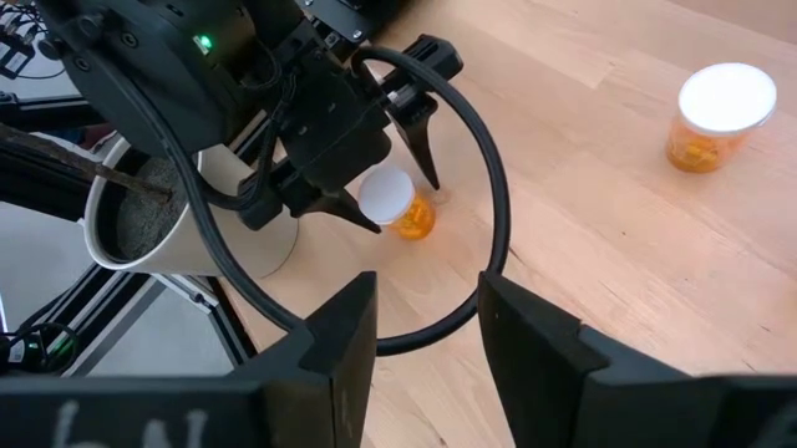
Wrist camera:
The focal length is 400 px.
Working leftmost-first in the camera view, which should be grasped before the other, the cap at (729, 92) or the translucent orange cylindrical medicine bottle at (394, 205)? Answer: the translucent orange cylindrical medicine bottle
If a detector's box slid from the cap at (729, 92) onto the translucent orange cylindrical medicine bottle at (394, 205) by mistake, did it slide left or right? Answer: left
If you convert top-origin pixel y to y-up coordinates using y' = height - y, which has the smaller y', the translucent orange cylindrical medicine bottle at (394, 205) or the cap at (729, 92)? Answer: the translucent orange cylindrical medicine bottle
